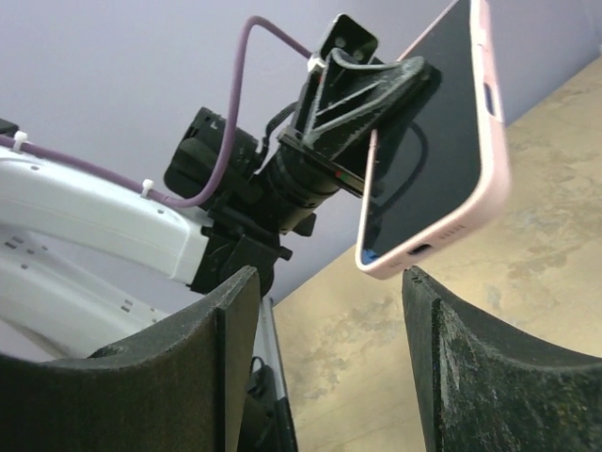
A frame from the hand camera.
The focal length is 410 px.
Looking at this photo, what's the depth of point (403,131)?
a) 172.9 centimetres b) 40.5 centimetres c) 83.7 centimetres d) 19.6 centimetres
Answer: d
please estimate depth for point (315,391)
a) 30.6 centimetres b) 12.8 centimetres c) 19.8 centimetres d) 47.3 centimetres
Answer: d
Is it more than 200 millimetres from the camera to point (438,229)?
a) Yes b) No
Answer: b
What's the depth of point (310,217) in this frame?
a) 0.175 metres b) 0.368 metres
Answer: b
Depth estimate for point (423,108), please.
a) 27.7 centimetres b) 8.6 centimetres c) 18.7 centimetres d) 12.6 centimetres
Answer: c
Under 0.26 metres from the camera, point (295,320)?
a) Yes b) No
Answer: b
